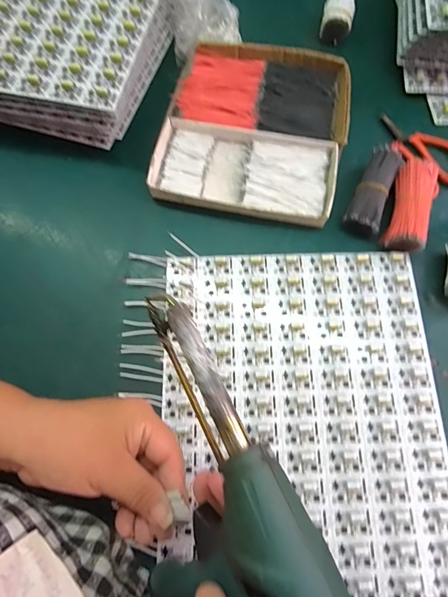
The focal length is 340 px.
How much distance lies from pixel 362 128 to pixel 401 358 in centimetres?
25.8

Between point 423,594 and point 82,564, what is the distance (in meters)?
0.251

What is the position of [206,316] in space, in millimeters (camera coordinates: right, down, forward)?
(-16, 17, 329)

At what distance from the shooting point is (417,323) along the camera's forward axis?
0.322 m

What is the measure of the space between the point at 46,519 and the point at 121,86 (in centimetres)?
36.6

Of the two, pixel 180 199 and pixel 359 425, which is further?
pixel 180 199

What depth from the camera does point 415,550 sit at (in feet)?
0.878

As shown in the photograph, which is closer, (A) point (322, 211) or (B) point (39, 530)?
(B) point (39, 530)

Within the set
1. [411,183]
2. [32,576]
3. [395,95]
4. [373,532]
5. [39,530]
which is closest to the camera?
[32,576]

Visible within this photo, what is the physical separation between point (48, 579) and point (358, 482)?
227 millimetres

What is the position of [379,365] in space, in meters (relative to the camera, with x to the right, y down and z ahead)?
(0.142, 0.061, 0.313)

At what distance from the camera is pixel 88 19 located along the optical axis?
0.355m

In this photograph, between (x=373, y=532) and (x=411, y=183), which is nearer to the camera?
(x=373, y=532)

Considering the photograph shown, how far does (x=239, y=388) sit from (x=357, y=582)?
167 mm

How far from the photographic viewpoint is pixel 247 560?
0.141 m

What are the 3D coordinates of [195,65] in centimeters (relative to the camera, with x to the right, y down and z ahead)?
(-3.2, -26.5, 39.0)

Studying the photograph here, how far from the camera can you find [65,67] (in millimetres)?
338

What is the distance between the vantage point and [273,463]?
6.17 inches

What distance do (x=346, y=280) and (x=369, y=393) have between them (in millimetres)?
107

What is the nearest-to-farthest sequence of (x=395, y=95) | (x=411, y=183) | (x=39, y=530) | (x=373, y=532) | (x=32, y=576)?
(x=32, y=576) < (x=39, y=530) < (x=373, y=532) < (x=411, y=183) < (x=395, y=95)

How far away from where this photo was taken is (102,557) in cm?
21.5

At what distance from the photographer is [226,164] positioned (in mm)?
375

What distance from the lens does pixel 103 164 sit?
0.382m
